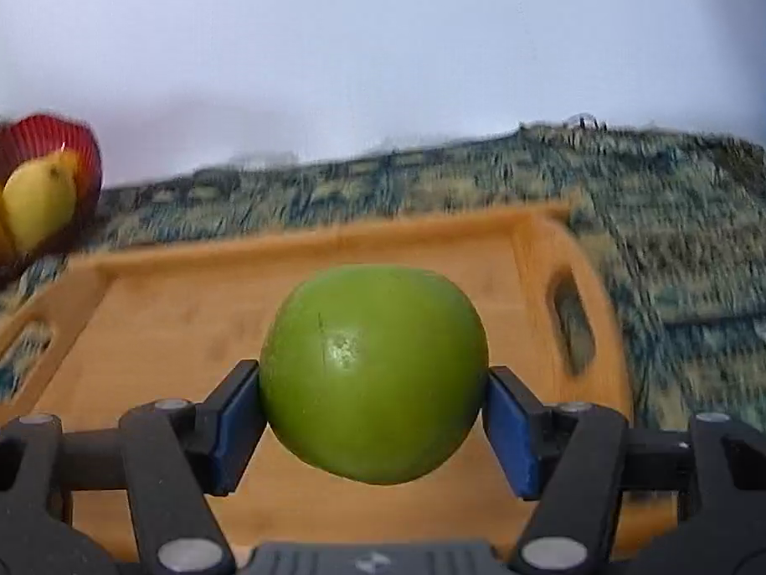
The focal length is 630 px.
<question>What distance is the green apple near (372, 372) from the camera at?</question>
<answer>11.6 centimeters</answer>
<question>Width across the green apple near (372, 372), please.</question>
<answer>4.8 centimeters</answer>
